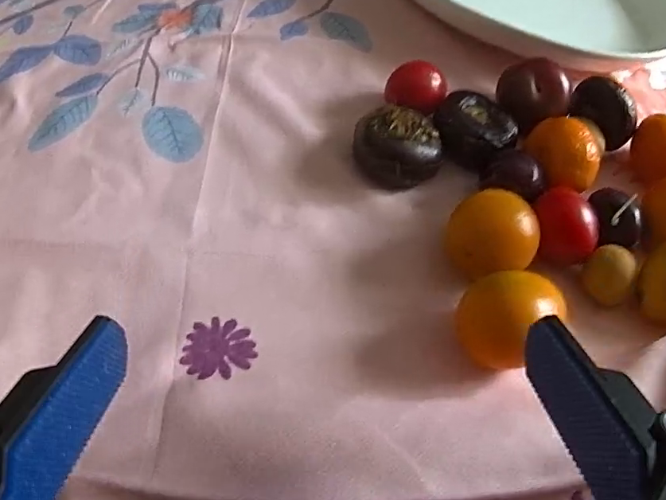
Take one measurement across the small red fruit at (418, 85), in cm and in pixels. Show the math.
True size ≈ 2.9 cm
Endpoints: (389, 76), (446, 94)
Size in the image = √((446 - 389)² + (94 - 76)²) = 60 px
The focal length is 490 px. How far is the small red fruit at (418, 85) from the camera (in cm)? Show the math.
Distance from the camera = focal length · true size / size in the image = 490 · 2.9 / 60 = 23.7 cm
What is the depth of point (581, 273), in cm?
18.0
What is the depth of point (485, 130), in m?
0.214
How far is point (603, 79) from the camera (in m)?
0.222
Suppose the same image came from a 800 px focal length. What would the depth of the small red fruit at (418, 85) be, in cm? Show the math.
Distance from the camera = focal length · true size / size in the image = 800 · 2.9 / 60 = 38.7 cm
